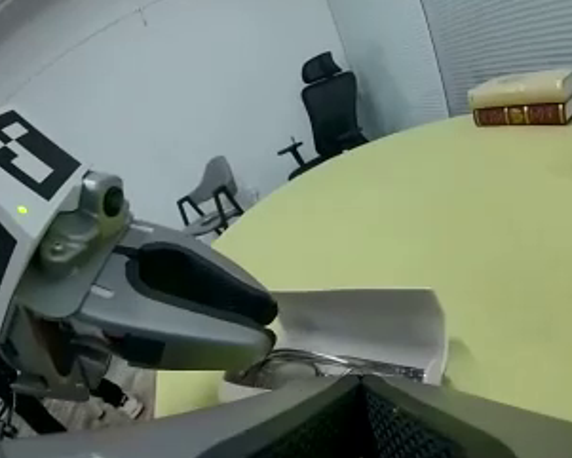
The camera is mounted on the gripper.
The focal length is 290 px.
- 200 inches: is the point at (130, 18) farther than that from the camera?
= no
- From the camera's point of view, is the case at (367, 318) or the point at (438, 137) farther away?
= point at (438, 137)
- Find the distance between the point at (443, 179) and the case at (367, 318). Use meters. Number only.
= 0.313
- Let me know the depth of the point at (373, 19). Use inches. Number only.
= 55.6
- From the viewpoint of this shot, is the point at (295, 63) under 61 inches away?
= no
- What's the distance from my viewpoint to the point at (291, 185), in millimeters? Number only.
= 734
